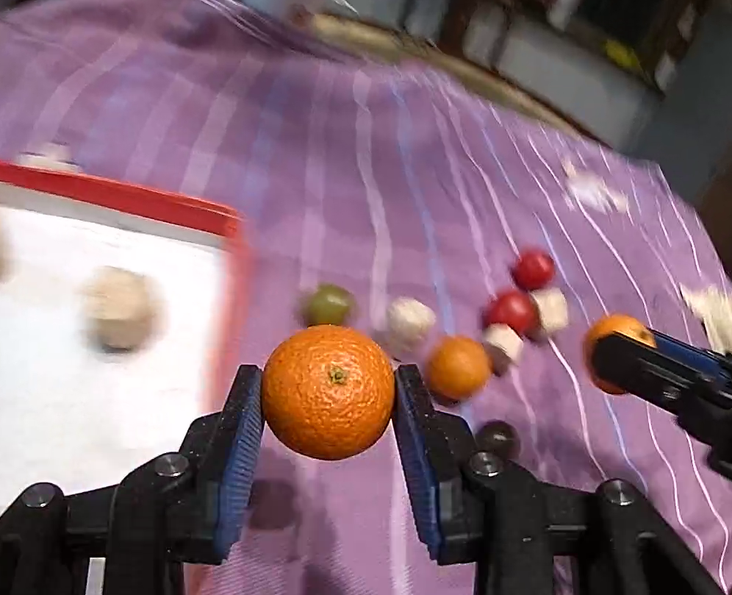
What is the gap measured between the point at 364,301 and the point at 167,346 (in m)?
0.11

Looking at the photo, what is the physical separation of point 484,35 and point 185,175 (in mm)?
1496

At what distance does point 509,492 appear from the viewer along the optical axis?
7.3cm

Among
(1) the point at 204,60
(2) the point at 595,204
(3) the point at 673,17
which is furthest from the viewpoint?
(3) the point at 673,17

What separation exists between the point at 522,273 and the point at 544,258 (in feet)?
0.07

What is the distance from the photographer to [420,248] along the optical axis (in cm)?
30.9

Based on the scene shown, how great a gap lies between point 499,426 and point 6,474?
222 millimetres

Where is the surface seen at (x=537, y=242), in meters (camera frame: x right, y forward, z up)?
(0.149, 0.369, 0.045)

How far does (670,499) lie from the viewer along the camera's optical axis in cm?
23.6

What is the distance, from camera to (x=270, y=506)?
6.66 inches

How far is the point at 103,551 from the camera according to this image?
0.06m

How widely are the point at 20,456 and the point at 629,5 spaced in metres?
2.11

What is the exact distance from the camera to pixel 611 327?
0.17 metres

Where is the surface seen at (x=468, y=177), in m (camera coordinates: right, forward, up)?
(0.094, 0.391, 0.106)

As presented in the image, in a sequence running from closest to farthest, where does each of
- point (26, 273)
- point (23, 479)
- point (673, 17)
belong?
point (23, 479) → point (26, 273) → point (673, 17)

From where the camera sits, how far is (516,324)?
266 mm

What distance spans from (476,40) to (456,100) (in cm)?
111.7

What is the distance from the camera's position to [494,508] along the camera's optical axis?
70 mm

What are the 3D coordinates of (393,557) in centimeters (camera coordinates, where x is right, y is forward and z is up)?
(1.4, 17.1, -11.1)

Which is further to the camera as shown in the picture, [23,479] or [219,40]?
[219,40]

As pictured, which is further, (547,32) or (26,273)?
(547,32)

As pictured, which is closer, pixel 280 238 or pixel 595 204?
pixel 280 238

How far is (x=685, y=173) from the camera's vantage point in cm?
128.7
